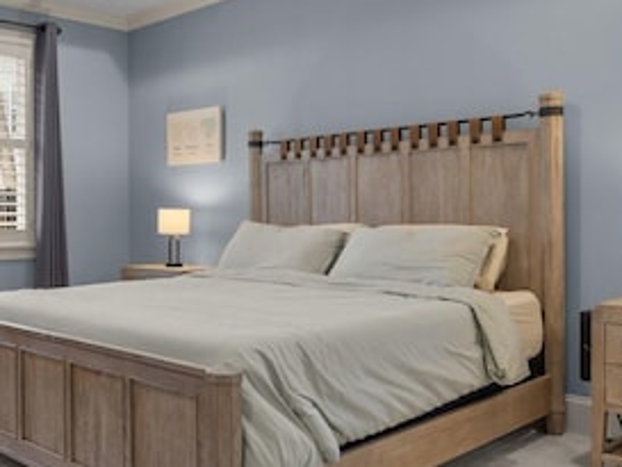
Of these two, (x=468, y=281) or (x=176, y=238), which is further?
(x=176, y=238)

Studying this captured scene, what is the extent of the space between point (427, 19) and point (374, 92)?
0.51 m

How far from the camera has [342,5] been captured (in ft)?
15.3

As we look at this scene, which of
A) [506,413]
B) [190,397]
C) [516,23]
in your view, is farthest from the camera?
[516,23]

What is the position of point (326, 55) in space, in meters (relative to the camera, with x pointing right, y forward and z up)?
(0.08, 4.76, 1.11)

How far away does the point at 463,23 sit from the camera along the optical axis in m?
4.14

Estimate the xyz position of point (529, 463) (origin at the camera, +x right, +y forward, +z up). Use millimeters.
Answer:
(895, 3304, -959)

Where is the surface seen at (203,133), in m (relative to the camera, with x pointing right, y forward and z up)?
(-0.79, 5.46, 0.73)

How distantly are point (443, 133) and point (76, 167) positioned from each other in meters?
2.95

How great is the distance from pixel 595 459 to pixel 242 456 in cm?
172

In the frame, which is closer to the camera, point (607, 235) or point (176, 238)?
point (607, 235)

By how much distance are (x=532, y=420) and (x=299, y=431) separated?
5.62 ft

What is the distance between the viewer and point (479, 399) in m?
3.28

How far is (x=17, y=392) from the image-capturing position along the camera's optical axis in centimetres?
285

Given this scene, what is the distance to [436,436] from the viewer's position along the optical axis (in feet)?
9.48

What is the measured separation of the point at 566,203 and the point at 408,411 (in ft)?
5.20

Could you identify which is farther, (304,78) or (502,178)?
(304,78)

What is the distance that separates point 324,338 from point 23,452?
129 cm

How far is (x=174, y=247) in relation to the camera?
5.35 meters

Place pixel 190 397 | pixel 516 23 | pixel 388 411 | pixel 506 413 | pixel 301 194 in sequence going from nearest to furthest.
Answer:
1. pixel 190 397
2. pixel 388 411
3. pixel 506 413
4. pixel 516 23
5. pixel 301 194

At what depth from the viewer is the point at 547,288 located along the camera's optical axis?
12.2 feet

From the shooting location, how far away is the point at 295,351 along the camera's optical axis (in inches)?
93.3

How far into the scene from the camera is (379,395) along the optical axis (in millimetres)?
2627
